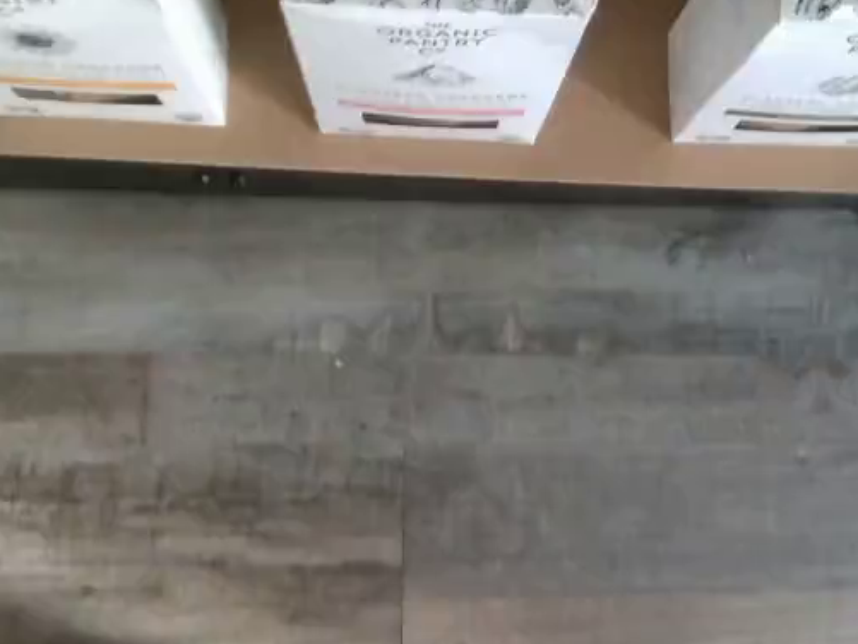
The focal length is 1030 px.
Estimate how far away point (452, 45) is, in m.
0.427
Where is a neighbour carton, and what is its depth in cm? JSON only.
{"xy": [439, 16], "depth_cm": 40.1}
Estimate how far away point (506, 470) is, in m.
0.625
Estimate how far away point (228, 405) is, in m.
0.612
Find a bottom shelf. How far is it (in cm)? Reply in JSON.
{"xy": [471, 158], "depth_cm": 57.8}
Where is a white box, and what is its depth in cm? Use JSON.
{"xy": [857, 23], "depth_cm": 41.5}
